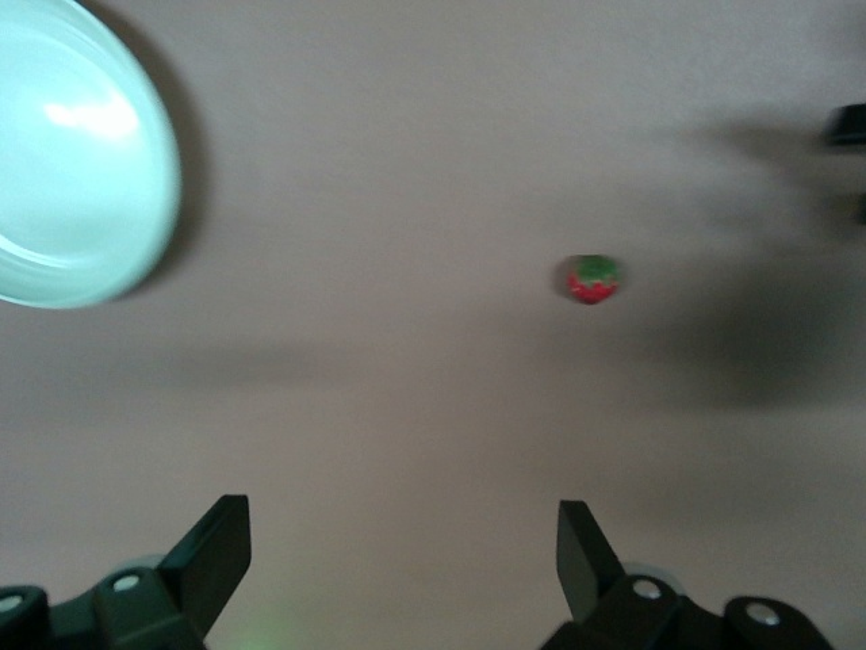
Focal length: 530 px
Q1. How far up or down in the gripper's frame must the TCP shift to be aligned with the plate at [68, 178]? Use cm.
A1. Up: 14.6 centimetres

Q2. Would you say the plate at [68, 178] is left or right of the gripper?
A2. Left

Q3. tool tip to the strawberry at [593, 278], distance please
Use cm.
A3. 23.9 centimetres

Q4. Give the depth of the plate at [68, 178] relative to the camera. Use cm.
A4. 33.9 centimetres

